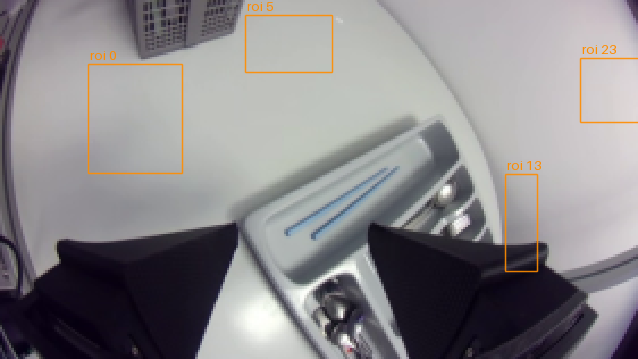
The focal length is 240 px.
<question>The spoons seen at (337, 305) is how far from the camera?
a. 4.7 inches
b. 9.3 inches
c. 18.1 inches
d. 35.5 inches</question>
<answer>b</answer>
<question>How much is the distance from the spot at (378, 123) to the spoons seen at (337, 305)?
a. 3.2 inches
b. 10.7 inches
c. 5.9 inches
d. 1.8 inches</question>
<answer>b</answer>
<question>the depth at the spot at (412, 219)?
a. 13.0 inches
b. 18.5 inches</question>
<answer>a</answer>
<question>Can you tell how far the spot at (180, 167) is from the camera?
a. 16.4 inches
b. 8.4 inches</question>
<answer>b</answer>
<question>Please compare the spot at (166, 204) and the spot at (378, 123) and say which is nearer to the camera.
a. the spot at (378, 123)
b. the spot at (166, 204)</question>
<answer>b</answer>
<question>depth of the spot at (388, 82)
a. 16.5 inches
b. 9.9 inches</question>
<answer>a</answer>
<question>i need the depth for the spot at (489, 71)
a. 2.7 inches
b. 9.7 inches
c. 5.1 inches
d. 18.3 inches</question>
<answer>d</answer>
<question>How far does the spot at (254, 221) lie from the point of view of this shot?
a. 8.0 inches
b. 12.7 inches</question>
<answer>a</answer>
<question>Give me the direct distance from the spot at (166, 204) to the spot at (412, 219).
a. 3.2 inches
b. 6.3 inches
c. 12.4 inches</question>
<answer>c</answer>
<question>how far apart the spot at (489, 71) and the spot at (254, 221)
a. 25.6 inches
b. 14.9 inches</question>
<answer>a</answer>
